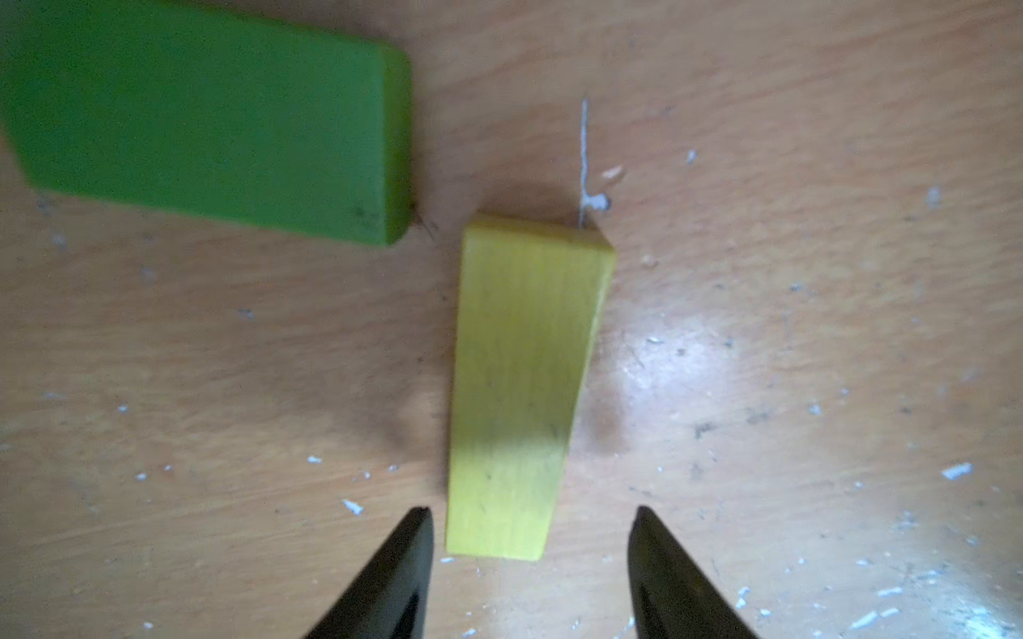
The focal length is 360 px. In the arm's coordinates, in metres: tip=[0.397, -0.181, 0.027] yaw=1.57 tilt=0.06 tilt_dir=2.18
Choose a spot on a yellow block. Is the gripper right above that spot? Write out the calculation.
Yellow block: at (520, 388)
Where the gripper would land: (523, 519)
Error right in the picture ≈ 0.000 m
Error up in the picture ≈ 0.041 m
Picture right, in the arm's axes = (cos(yaw), sin(yaw)) = (cos(1.57), sin(1.57)) = (0.001, 1.000)
Picture up, in the arm's axes = (-sin(yaw), cos(yaw)) = (-1.000, 0.001)
Move = error right · picture right + error up · picture up = 0.000 · (0.001, 1.000) + 0.041 · (-1.000, 0.001) = (-0.041, 0.000) m
New position = tip + move = (0.397, -0.181) + (-0.041, 0.000) = (0.356, -0.181) m
Distance to move = √((-0.041)² + 0.000²) = 0.041 m
Lined up (within 0.02 m)? 0.041 ≥ 0.02, so no
